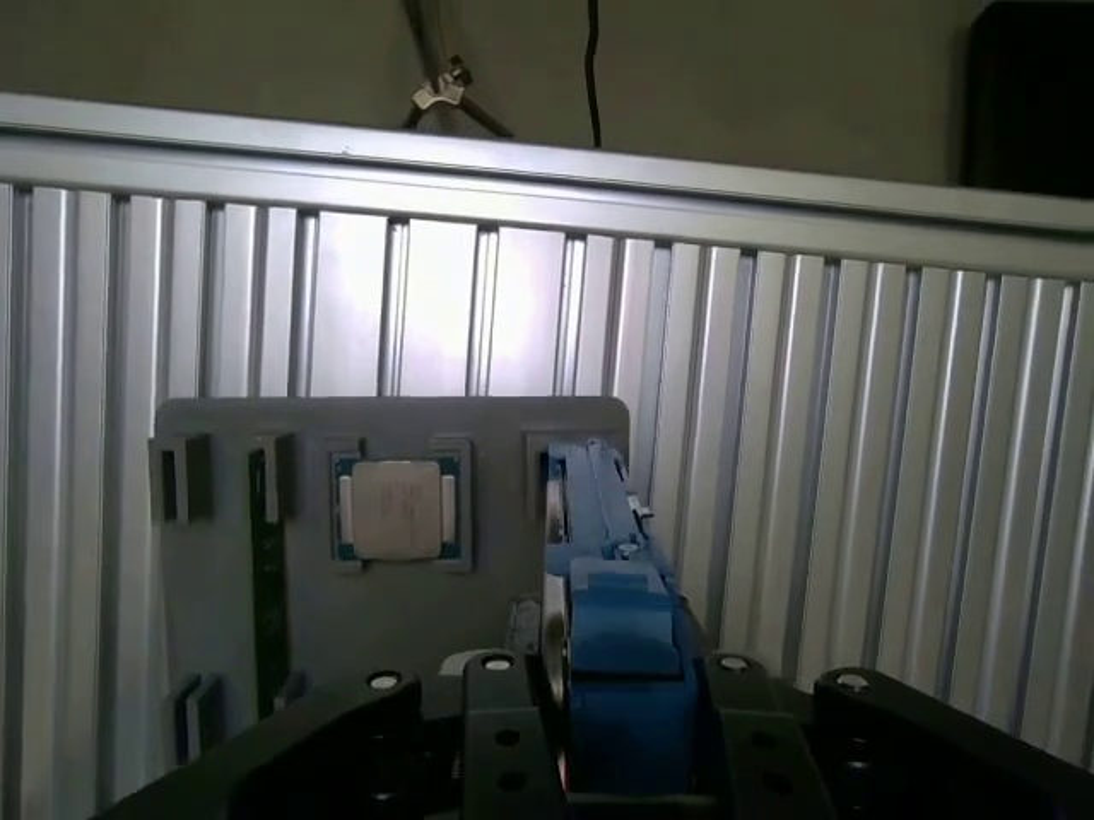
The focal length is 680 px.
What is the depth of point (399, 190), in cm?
29.1
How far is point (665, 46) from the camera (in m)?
1.080
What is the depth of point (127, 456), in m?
0.295
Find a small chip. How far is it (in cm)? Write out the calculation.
Location: (397, 494)
Endpoints: (397, 462), (397, 559)
Apparent span = 559 − 462 = 97 px
Real span ≈ 4.2 cm
Distance from the camera = focal length × real span ÷ apparent span = 680 × 4.2 ÷ 97 = 29.4 cm
